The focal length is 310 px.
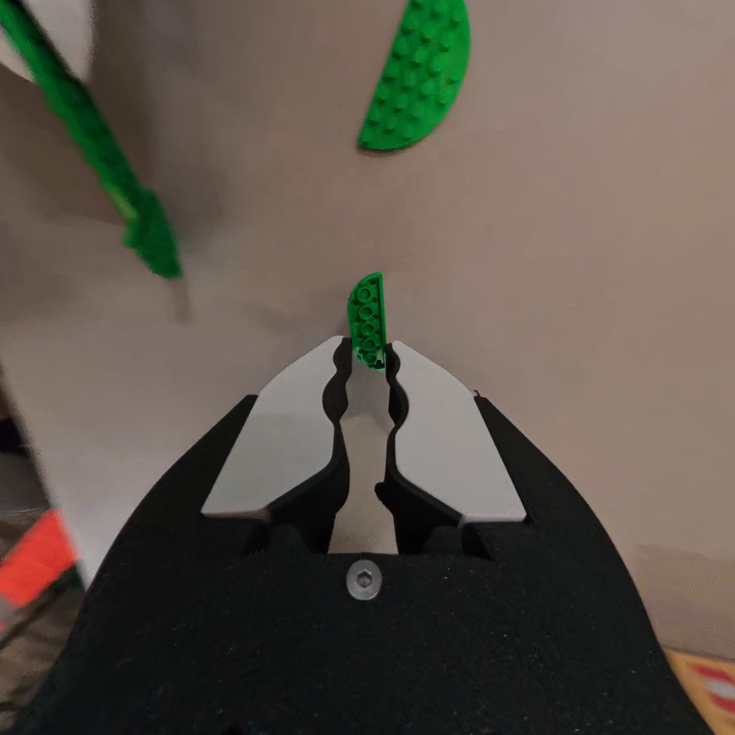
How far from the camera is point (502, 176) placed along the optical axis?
5.26 inches

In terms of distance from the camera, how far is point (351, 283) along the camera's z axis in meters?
0.16

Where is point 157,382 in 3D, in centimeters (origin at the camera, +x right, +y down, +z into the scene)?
(-14.4, 1.0, 21.2)

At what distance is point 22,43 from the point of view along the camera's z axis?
9.7 centimetres

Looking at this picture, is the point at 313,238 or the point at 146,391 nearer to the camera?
the point at 313,238

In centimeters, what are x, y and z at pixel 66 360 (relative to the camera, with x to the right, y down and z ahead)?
(-21.9, -0.5, 22.4)

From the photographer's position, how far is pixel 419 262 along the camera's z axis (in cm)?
15.2

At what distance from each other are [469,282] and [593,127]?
7.2 cm

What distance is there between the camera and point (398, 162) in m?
0.14

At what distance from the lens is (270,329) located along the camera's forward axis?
0.18 m

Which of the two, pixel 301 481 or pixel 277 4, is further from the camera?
pixel 277 4

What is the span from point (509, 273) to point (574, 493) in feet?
0.35

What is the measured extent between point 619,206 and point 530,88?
6.0 centimetres

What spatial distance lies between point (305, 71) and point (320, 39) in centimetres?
1.2

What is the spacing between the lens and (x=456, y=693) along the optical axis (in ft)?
0.13

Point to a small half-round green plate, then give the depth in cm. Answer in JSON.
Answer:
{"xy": [368, 322], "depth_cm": 13.5}

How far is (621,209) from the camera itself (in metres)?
0.13

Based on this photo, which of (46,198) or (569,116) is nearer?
(569,116)
